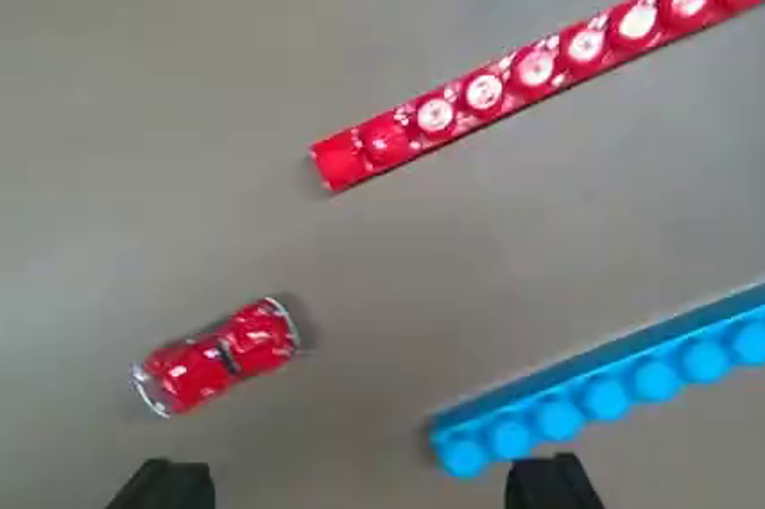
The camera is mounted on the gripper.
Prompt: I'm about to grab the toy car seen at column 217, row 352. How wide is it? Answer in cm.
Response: roughly 4.1 cm

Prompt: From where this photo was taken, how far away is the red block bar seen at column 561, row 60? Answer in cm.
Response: Its depth is about 40.0 cm.

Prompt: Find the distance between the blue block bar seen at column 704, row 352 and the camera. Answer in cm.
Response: Around 41.6 cm.

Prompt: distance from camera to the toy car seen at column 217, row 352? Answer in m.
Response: 0.444 m or so.

